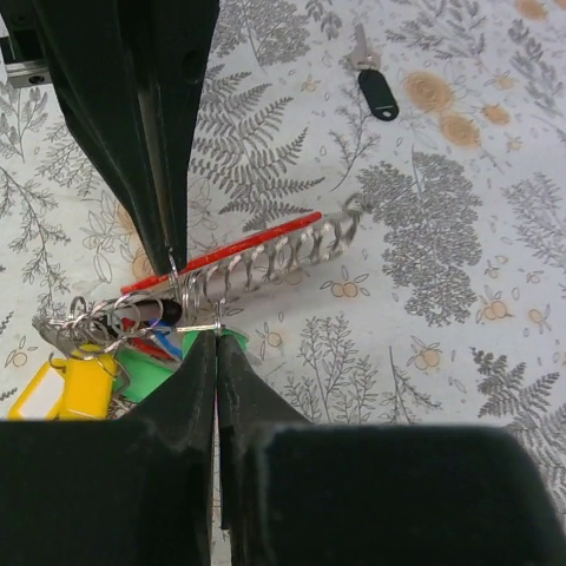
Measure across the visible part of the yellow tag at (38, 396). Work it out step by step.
Actual size ≈ 1.9 cm
Edge pixels: (26, 388), (58, 411)
Size in pixels = √((58 − 26)² + (411 − 388)²) = 39 px
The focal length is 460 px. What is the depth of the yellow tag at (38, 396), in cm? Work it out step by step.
Distance from the camera = focal length × actual size ÷ size in pixels = 460 × 1.9 ÷ 39 = 22.4 cm
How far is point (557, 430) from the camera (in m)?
0.259
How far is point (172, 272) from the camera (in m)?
0.182
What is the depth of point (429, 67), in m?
0.362
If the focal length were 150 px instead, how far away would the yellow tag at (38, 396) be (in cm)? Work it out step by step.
Distance from the camera = focal length × actual size ÷ size in pixels = 150 × 1.9 ÷ 39 = 7.3 cm
